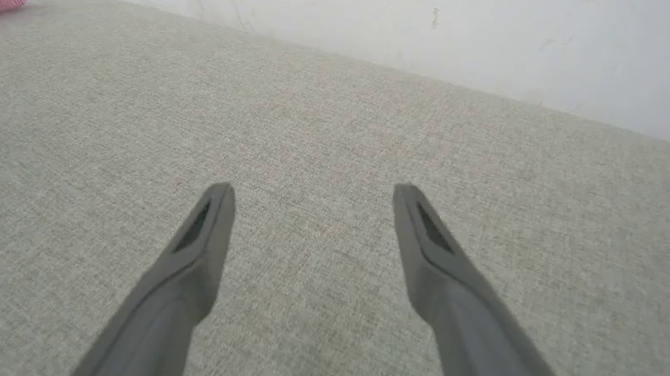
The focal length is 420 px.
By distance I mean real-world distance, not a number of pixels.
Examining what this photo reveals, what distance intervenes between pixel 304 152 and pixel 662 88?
0.34 metres

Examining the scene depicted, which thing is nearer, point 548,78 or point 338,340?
point 338,340

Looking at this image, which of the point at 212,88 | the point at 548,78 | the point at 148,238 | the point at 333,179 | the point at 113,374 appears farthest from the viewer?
the point at 548,78

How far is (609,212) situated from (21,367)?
0.740ft

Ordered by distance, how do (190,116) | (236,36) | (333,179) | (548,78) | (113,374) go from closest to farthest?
(113,374), (333,179), (190,116), (236,36), (548,78)

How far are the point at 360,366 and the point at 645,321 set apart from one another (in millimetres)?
99

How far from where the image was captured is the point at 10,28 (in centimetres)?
31.4

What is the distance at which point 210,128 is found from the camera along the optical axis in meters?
0.21

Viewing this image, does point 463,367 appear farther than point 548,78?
No

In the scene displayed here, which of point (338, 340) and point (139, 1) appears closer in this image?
point (338, 340)

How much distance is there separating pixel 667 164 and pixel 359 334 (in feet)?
0.69

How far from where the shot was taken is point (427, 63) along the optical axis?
44.8cm

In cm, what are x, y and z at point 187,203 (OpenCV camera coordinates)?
(-6.0, 0.6, 16.9)

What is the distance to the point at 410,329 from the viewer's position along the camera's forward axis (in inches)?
5.40

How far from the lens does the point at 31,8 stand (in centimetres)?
36.2

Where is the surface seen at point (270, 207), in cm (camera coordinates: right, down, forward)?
(-2.6, 0.8, 17.2)

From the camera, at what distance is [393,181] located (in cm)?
19.2

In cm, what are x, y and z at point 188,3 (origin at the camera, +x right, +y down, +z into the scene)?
(-20.5, -25.7, 55.3)

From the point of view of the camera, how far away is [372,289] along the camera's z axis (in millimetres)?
147

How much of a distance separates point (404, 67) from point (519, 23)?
126 millimetres

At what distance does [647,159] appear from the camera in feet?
0.78

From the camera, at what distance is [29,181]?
0.567 feet

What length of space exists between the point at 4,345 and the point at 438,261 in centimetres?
12.9
